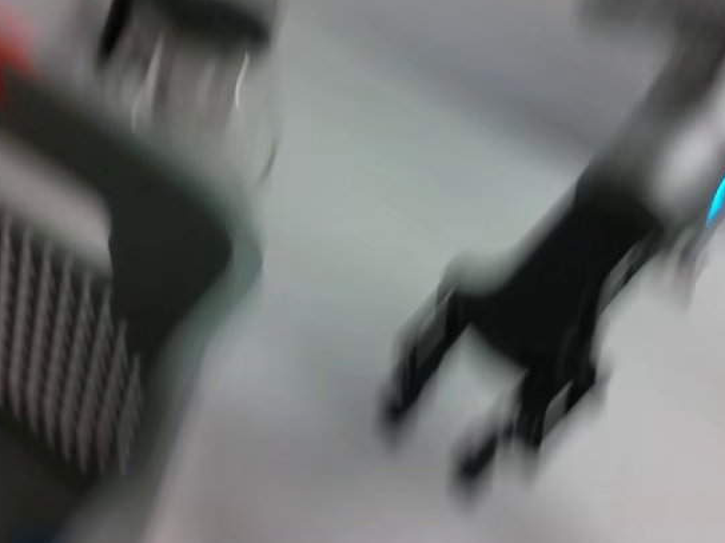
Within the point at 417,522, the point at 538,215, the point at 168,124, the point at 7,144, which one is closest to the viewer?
the point at 7,144

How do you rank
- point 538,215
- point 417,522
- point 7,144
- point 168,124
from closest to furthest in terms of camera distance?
point 7,144, point 417,522, point 168,124, point 538,215

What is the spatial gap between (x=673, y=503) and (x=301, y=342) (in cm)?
25.8

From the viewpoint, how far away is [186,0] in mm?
518

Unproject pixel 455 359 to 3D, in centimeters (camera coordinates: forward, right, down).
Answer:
(55.3, 6.3, 6.0)

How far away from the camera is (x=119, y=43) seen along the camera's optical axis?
1.872 ft

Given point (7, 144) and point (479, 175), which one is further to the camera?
point (479, 175)

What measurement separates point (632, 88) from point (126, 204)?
583 mm

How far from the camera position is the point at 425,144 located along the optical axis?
73.6 cm

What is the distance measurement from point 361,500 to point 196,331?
24.5 cm

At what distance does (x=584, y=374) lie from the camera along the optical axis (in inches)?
13.51

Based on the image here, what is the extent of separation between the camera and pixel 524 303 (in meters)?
0.347

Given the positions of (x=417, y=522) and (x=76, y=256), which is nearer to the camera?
(x=76, y=256)

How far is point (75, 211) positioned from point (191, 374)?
0.317 meters

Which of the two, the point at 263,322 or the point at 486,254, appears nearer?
the point at 263,322

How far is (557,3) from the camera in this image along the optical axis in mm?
733

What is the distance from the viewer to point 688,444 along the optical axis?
1.866 feet

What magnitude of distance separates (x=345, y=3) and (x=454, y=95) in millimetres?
139

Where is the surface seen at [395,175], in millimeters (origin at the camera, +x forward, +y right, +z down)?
(685, 28, -81)

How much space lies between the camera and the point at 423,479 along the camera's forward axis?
0.472 metres

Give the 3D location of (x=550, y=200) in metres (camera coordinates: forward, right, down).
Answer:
(0.738, 0.169, -0.064)

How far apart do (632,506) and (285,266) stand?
270 millimetres

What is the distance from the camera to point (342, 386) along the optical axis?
50.1 cm
